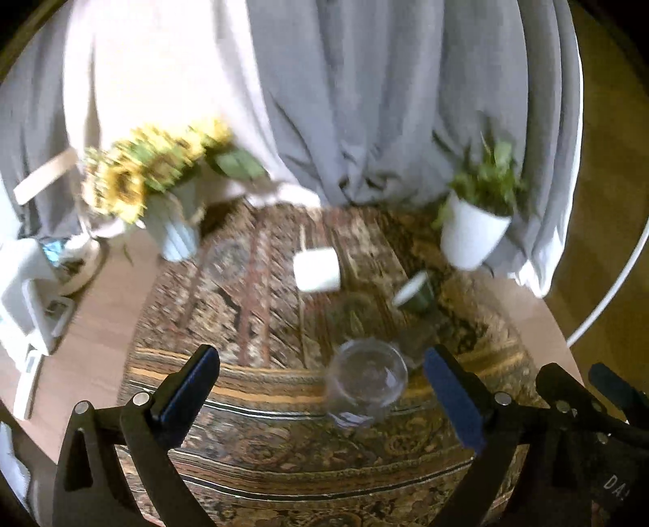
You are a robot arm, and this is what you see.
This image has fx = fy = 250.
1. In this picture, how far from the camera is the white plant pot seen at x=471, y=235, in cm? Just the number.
41.8
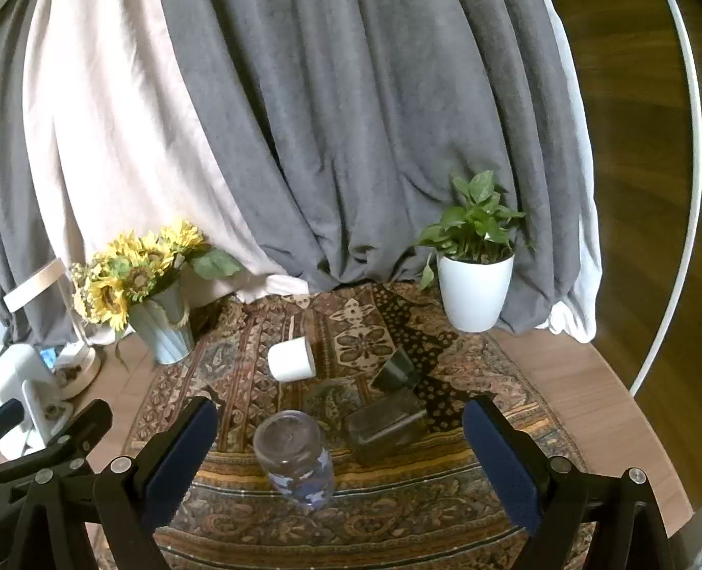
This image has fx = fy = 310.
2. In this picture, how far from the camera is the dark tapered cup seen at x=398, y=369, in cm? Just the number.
42.5
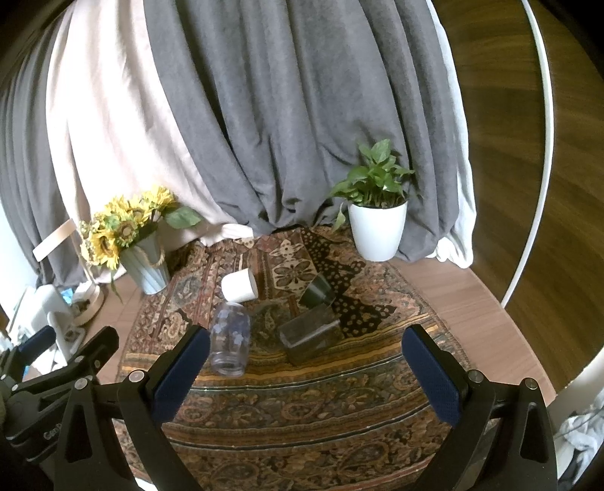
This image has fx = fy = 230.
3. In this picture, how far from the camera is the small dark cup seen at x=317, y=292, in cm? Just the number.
42.3
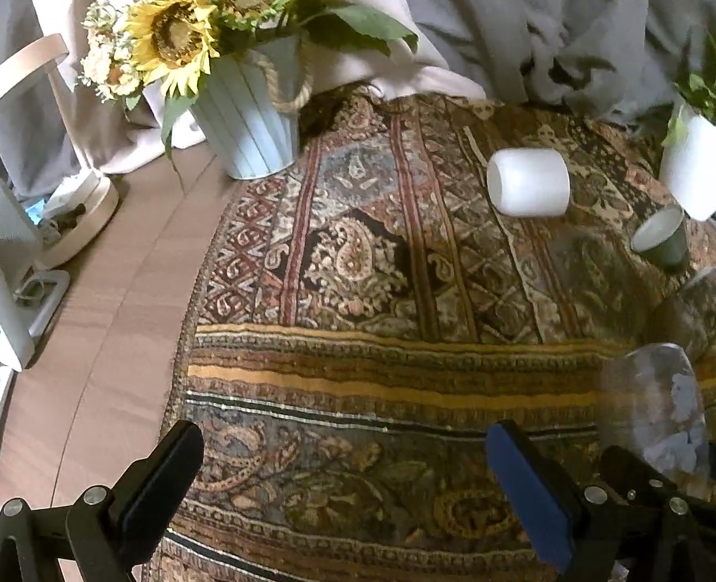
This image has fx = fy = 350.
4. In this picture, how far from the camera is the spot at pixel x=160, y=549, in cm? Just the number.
14.7
